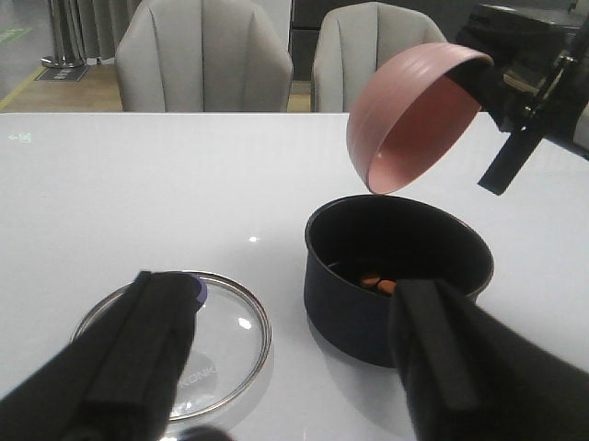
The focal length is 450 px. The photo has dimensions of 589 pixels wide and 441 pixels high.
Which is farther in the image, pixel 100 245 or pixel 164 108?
pixel 164 108

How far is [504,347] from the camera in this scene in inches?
3.15

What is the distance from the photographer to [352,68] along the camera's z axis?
1364 millimetres

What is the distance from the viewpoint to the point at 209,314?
17.26 inches

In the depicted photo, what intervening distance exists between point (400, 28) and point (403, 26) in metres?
0.011

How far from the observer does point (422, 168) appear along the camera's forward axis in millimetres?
405

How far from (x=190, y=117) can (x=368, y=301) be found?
0.636 metres

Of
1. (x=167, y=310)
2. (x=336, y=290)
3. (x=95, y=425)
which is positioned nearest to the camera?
(x=95, y=425)

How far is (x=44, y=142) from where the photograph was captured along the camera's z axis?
73.0 cm

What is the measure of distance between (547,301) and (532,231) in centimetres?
14.9

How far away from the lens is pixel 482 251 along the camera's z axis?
0.411m

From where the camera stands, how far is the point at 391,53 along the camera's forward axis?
1.388 meters

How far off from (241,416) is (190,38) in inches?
45.34

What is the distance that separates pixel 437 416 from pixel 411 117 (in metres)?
0.356

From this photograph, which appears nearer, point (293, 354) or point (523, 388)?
point (523, 388)

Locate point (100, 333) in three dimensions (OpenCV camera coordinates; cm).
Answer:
(-3.5, 2.4, 8.2)

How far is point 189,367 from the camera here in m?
0.385

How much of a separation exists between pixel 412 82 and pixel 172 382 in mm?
270

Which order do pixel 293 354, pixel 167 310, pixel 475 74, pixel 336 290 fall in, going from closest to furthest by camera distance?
pixel 167 310 → pixel 475 74 → pixel 336 290 → pixel 293 354

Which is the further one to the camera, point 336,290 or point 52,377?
point 336,290

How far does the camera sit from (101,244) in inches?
20.51

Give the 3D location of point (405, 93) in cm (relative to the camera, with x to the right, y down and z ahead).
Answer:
(7.5, -7.3, 31.0)

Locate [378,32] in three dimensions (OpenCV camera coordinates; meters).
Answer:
(0.254, -0.511, 1.383)
